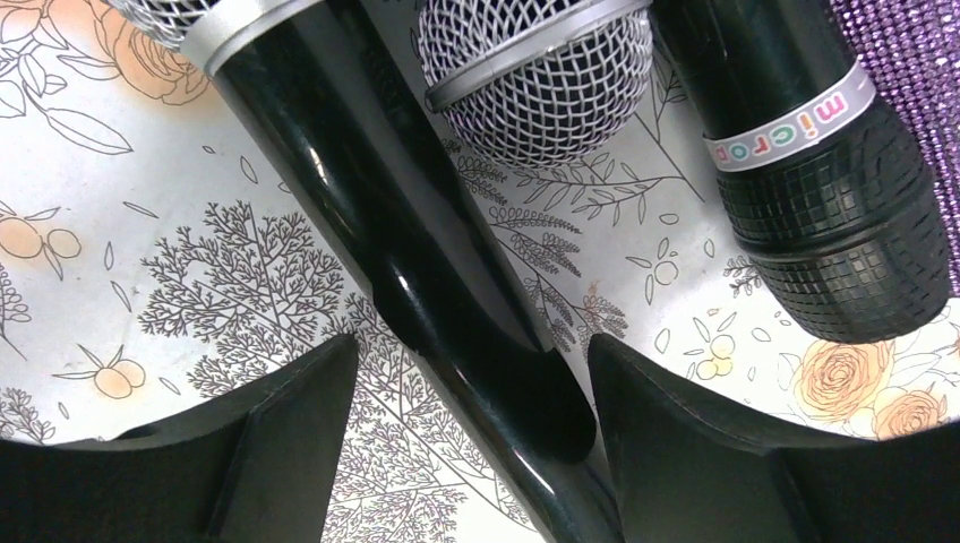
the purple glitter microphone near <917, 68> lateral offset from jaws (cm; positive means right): 10.6
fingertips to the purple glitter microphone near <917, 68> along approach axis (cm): 3.0
